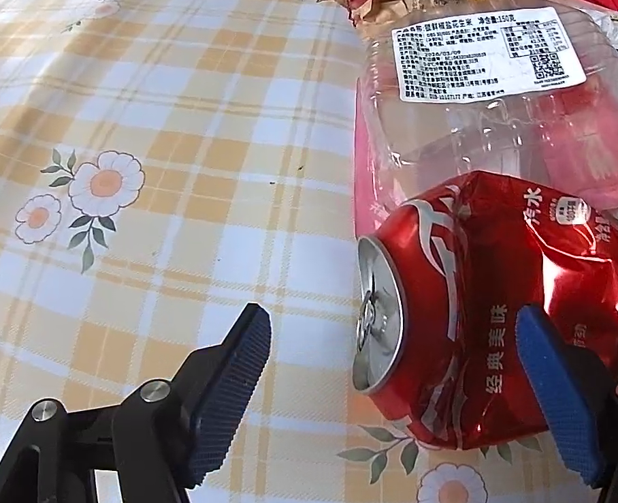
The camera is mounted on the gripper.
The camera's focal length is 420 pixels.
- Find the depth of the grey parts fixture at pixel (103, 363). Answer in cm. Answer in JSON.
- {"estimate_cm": null}
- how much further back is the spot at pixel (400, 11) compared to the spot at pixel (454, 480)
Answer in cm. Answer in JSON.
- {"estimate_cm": 7.5}
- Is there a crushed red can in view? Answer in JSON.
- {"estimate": true}
